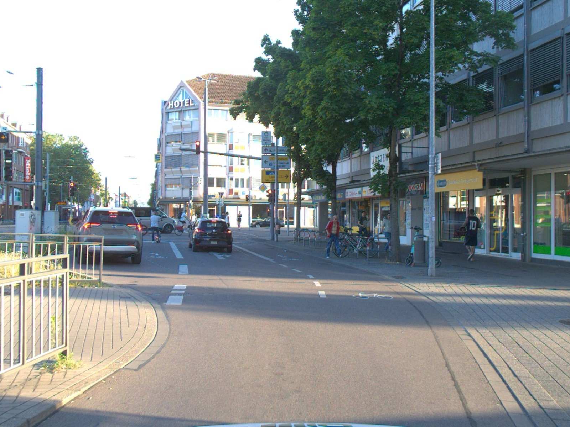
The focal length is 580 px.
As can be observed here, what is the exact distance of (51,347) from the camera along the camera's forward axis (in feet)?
19.6

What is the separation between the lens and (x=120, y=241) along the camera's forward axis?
16757 millimetres

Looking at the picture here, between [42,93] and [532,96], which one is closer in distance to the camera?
[532,96]

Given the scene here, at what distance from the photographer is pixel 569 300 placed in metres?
10.8

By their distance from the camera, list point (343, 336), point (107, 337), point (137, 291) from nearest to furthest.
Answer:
point (107, 337) < point (343, 336) < point (137, 291)

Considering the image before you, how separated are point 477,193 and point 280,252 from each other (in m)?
8.74

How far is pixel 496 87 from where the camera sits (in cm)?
2142

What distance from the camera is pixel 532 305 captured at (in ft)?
33.2

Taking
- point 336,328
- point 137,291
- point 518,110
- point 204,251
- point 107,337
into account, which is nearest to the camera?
point 107,337

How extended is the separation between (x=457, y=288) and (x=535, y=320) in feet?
13.0

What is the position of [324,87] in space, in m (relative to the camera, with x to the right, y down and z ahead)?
(1.18, -3.64, 17.41)

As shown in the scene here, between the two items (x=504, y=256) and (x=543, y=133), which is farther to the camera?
(x=504, y=256)

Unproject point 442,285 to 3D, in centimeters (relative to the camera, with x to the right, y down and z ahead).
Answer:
(357, 156, 1309)

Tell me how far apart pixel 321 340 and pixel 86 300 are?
4.32 metres

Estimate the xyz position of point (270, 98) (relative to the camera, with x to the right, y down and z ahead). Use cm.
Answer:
(-68, -498, 2605)

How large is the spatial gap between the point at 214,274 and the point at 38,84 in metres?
10.9

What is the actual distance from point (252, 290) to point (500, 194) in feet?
43.1

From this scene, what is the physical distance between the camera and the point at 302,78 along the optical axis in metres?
19.0

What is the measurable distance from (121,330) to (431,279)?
366 inches

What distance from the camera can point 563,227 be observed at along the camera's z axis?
772 inches

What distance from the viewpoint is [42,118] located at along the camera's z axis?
20865mm

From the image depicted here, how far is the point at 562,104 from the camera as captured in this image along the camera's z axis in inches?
709
